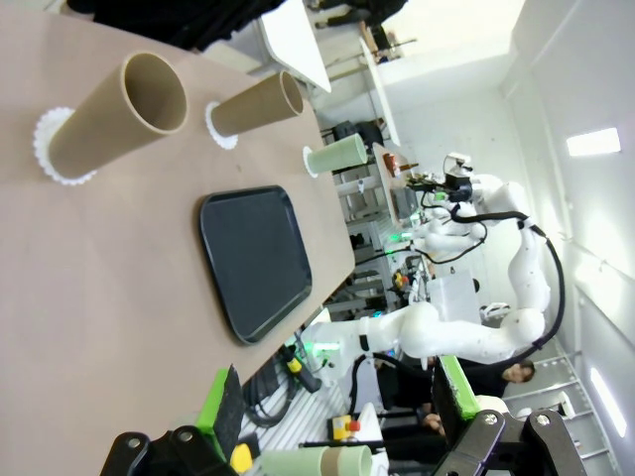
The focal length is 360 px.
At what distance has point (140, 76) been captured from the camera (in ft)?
0.997

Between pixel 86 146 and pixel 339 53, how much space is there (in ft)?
12.166

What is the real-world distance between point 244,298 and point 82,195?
33.4 centimetres

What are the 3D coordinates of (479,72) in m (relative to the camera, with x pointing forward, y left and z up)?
(3.930, -2.071, 2.179)

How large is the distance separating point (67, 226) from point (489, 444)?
1.354 ft

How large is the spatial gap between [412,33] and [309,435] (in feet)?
13.474

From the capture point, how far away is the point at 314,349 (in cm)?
108.5

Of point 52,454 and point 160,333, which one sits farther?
point 160,333

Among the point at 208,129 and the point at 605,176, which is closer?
the point at 208,129

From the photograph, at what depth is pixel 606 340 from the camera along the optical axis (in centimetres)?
270.4

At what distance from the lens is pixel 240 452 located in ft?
2.124

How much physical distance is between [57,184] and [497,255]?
5.032 metres

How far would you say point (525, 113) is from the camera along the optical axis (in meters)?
3.902

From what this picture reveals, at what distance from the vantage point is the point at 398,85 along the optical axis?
4046mm

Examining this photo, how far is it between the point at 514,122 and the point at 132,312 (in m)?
5.390

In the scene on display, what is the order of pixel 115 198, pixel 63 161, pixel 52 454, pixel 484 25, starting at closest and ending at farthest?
pixel 52 454, pixel 63 161, pixel 115 198, pixel 484 25

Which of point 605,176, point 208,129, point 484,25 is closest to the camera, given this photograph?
point 208,129

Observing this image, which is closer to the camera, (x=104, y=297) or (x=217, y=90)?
(x=104, y=297)

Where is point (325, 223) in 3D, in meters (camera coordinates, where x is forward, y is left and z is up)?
(1.058, -0.026, 0.060)

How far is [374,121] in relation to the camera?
3.625 metres

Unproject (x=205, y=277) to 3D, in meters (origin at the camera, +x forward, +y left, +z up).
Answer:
(0.536, 0.170, -0.051)

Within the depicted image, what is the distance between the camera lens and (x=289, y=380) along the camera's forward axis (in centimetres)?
95.8

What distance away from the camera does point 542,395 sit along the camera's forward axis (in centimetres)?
334.0
